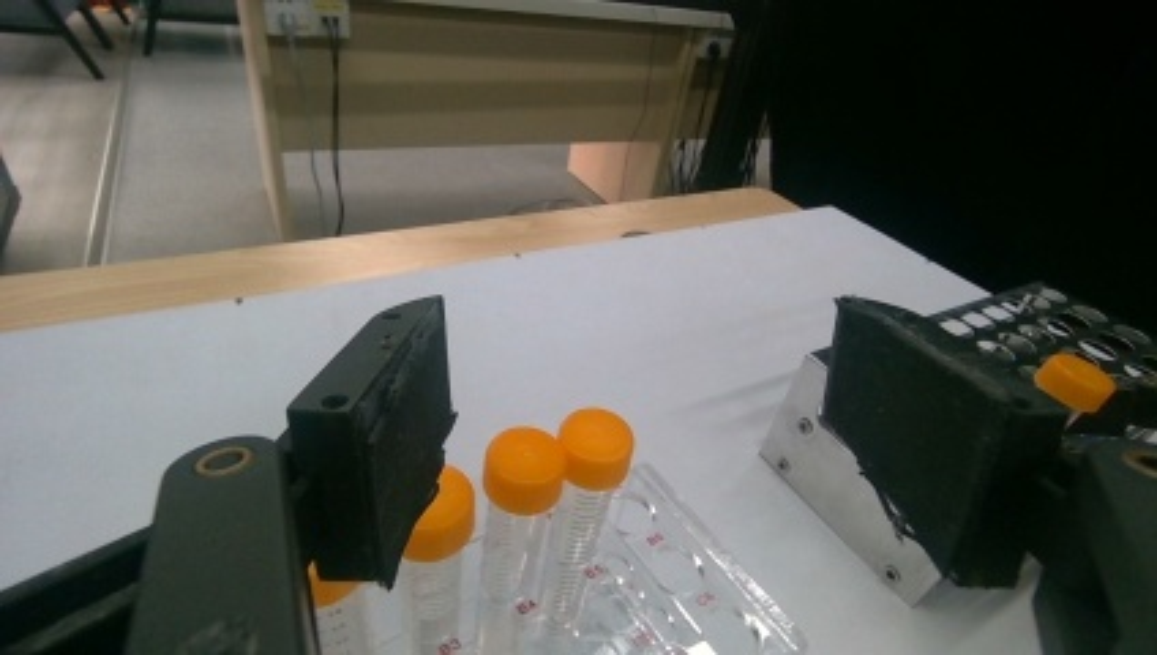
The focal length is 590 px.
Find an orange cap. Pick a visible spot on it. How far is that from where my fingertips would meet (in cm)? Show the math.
Where the fingertips would meet: at (632, 361), depth ≈ 11.2 cm
Orange cap: at (525, 473), depth ≈ 14.5 cm
Ahead = object depth - fingertip depth = 14.5 - 11.2 = 3.3 cm
Right of the fingertips ≈ -2.3 cm
Down from the fingertips ≈ 3.0 cm
Total distance = √(ahead² + right² + down²) = √(3.3² + (-2.3)² + 3.0²) = 5.0 cm
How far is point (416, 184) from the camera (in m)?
2.119
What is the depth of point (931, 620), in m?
0.264
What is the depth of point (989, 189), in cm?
105.7
